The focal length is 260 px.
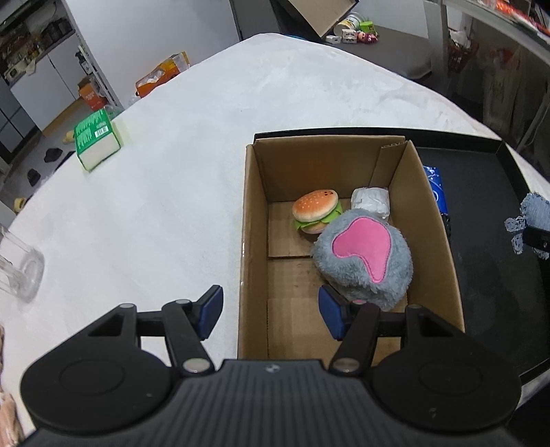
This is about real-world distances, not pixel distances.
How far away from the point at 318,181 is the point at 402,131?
0.149 m

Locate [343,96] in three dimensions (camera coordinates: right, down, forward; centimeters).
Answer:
(11.8, -21.7, 36.8)

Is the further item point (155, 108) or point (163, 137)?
point (155, 108)

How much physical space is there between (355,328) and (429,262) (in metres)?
0.127

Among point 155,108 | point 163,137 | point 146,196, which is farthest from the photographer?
point 155,108

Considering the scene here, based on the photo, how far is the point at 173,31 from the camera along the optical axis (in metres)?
1.000

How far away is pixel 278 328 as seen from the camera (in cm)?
21.1

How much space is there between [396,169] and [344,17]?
72.2 cm

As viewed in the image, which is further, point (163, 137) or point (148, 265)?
point (163, 137)

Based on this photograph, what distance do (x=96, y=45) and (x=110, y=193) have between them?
1.126 meters

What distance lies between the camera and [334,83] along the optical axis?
0.391m

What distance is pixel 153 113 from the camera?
453 mm

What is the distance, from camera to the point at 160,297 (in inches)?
10.02

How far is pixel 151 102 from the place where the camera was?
480 mm

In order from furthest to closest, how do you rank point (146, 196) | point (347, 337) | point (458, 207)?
point (146, 196) → point (458, 207) → point (347, 337)

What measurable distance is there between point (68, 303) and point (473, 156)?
624 mm

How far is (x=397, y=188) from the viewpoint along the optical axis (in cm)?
21.8

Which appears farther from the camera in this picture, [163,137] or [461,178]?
[163,137]

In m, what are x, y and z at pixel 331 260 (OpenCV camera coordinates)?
(0.043, 0.023, 0.179)

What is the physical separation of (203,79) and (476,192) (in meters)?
0.550

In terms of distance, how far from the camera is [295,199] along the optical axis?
0.264 metres

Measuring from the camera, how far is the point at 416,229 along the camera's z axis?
0.184 m

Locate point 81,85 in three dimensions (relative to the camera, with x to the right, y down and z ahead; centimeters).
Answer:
(-138.2, -104.4, 124.8)
